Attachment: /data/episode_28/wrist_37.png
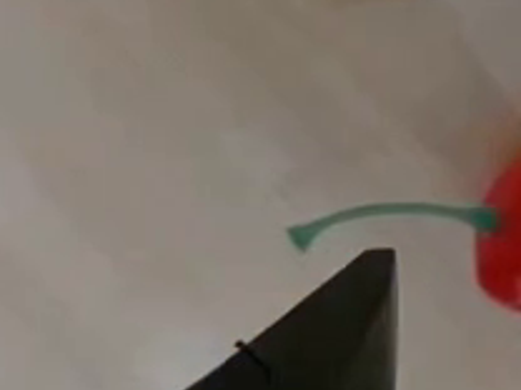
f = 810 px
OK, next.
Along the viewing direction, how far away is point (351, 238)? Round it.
It's about 15 centimetres away.
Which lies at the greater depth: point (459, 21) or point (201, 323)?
Point (201, 323) is deeper.
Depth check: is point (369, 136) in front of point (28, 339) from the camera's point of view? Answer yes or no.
Yes
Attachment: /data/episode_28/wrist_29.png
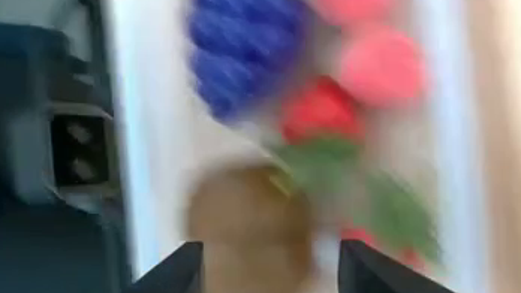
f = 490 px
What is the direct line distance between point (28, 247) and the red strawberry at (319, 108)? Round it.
Roughly 57 centimetres in a straight line.
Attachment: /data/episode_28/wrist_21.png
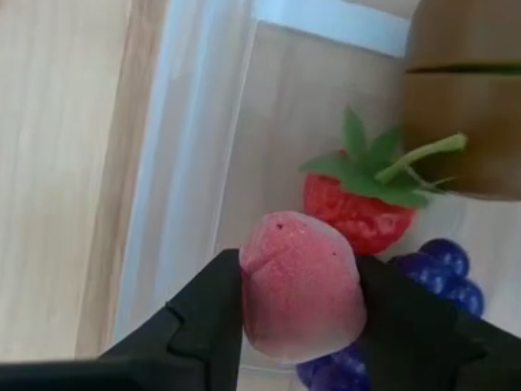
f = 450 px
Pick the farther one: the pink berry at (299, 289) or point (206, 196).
Point (206, 196), it's more distant.
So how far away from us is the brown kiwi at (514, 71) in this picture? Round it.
I'd say 11 centimetres.
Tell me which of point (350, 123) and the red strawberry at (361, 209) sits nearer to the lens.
The nearer one is the red strawberry at (361, 209).
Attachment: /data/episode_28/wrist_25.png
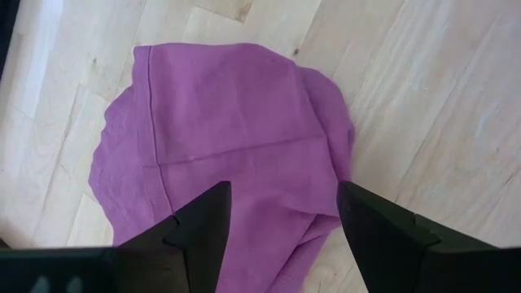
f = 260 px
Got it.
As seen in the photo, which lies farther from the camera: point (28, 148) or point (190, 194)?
Point (28, 148) is the farther one.
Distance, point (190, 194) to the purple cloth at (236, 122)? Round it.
Close to 6 centimetres.
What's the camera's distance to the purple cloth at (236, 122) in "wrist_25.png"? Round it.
16 centimetres, roughly.
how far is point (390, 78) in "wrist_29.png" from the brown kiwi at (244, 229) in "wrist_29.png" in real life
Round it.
About 7 centimetres.
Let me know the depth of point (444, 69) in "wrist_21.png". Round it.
11 centimetres or so.
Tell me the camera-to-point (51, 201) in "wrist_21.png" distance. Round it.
13 centimetres or so.
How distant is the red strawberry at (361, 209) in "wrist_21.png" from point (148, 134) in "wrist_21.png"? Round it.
It's about 6 centimetres.
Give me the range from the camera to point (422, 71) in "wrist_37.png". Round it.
Around 13 centimetres.
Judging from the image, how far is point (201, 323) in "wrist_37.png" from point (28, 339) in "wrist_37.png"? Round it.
Roughly 4 centimetres in a straight line.
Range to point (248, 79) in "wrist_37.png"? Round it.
It's about 14 centimetres away.
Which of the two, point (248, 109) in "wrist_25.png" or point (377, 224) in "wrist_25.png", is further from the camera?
It would be point (248, 109) in "wrist_25.png".
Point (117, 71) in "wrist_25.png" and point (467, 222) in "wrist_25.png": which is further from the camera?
Point (117, 71) in "wrist_25.png" is deeper.
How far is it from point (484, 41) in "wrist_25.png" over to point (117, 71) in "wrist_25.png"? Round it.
Estimated: 27 centimetres.
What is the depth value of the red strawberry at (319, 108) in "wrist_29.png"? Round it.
That's 19 centimetres.
